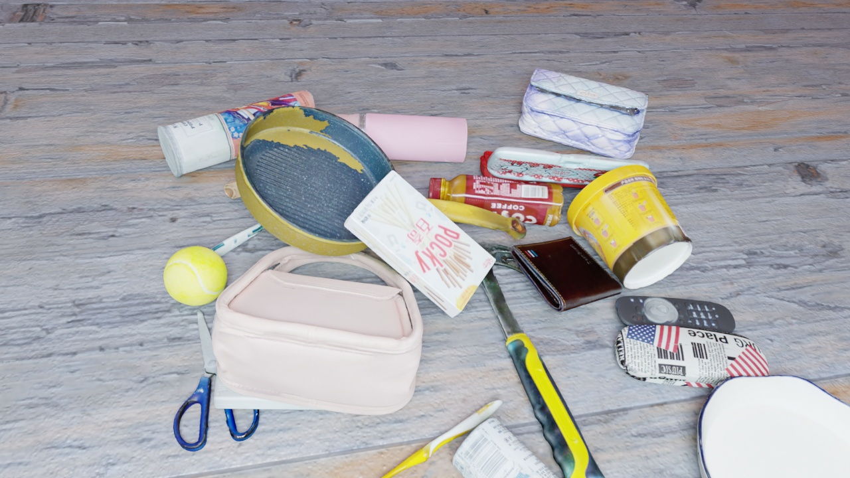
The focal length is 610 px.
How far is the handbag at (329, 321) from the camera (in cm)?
63.6
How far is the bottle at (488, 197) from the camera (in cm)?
80.9
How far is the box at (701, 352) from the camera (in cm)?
66.1
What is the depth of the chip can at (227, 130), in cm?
86.2
